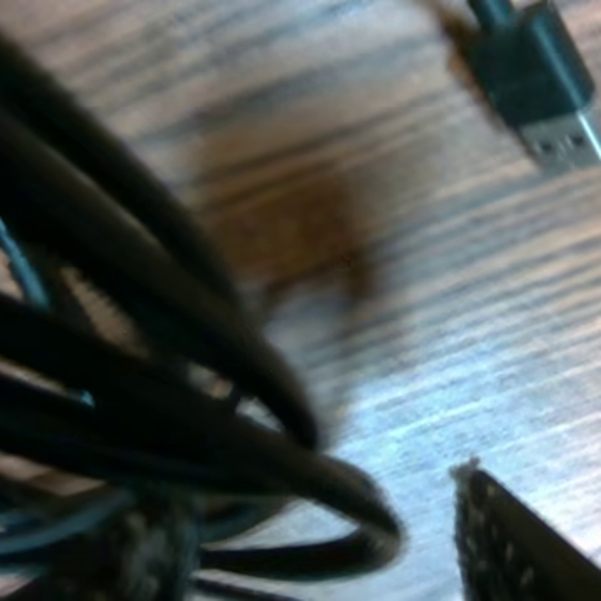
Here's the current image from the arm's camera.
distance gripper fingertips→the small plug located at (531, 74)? about 3.0 in
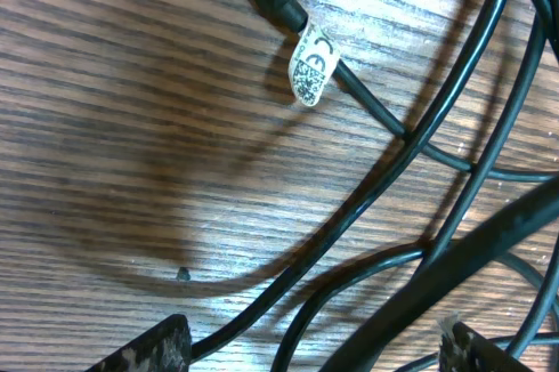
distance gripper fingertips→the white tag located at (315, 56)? about 2.7 in
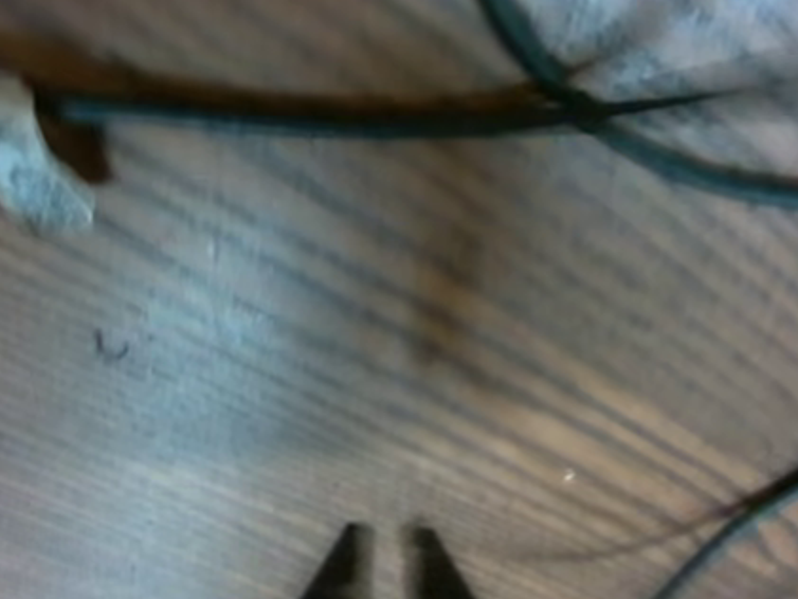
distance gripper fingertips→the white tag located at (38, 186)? about 2.9 in
